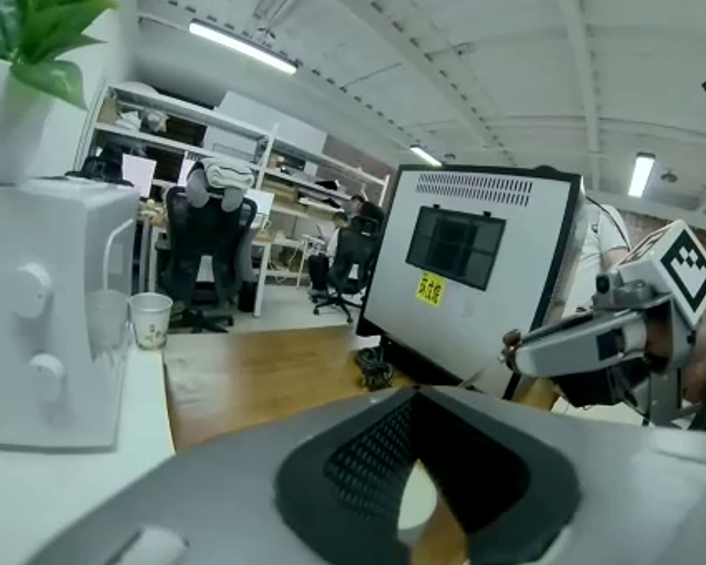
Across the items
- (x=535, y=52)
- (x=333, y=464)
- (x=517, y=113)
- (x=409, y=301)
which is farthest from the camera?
(x=517, y=113)

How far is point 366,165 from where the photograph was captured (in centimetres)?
443.0

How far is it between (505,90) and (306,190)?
8.912ft

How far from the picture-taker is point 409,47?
181.5cm

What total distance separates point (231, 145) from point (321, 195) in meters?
1.666

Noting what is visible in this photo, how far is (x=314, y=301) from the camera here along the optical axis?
10.082ft

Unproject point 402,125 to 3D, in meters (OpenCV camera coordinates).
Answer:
(0.727, -2.574, 3.622)

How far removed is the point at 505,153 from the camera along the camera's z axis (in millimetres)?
3180

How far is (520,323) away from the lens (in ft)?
1.149

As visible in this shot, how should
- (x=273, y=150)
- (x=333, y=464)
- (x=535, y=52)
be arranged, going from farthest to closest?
1. (x=273, y=150)
2. (x=535, y=52)
3. (x=333, y=464)

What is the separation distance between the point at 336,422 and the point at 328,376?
1.550ft

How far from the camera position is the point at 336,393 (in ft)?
1.542

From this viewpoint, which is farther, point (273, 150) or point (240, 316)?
point (273, 150)

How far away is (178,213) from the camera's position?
1280 mm

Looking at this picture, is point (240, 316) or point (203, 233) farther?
point (240, 316)

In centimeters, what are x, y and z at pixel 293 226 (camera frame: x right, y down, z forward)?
(-90.3, -81.9, 373.4)

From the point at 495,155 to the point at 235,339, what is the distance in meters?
4.363

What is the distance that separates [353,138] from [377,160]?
634 mm

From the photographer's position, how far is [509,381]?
0.358 m

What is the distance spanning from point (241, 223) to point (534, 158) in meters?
4.058

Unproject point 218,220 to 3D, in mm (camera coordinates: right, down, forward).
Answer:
(-775, -343, 1379)

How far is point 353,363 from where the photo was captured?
58.8cm

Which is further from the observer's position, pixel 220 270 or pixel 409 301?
pixel 220 270
